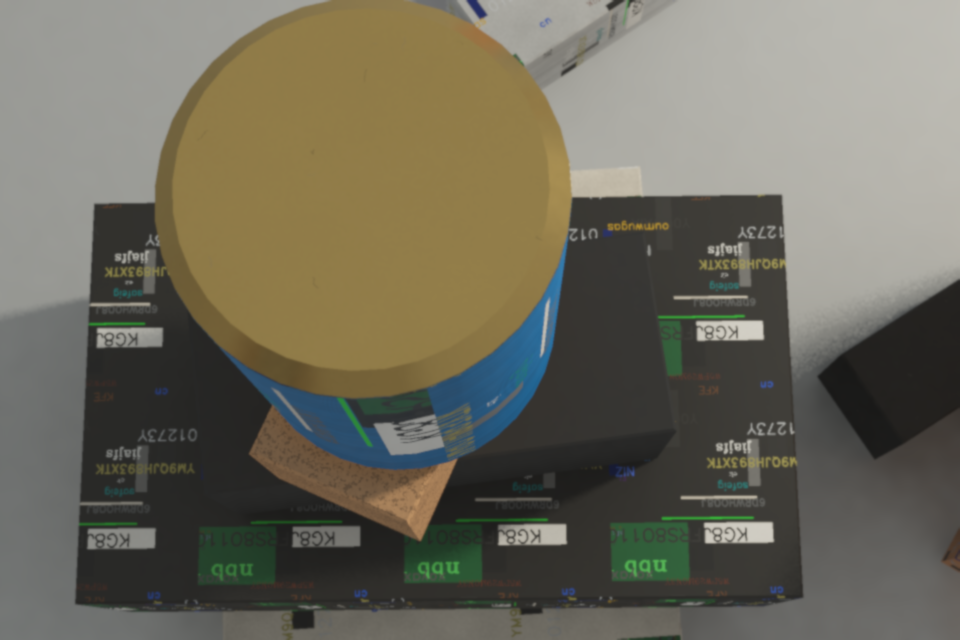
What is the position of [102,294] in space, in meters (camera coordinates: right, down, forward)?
(-0.121, -0.008, 0.495)

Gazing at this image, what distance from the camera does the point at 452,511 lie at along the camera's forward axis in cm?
47.8

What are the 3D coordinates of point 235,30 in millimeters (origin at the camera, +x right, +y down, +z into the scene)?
(-99, -117, 626)

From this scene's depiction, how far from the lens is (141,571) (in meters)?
0.476

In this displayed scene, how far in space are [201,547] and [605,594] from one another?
0.411 ft

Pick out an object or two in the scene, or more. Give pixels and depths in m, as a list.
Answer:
- can (372, 226): 0.268 m

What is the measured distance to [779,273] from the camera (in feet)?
1.617

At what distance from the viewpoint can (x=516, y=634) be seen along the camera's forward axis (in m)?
0.546

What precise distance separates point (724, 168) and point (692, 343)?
14.2cm

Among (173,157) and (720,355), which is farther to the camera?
(720,355)

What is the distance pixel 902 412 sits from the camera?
21.37 inches

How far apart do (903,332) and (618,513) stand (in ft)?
0.461

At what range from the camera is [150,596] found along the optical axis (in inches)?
18.67

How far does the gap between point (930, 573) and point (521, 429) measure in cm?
22.7

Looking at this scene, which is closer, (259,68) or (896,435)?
(259,68)

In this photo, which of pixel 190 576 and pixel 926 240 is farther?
pixel 926 240

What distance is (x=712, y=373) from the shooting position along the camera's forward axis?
486mm

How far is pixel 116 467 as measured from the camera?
483 millimetres
